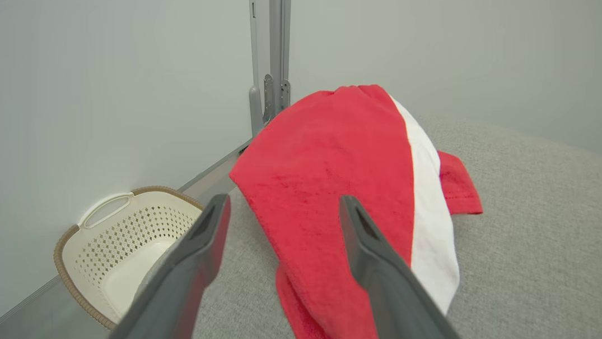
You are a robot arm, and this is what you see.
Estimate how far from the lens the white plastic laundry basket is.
about 0.58 meters

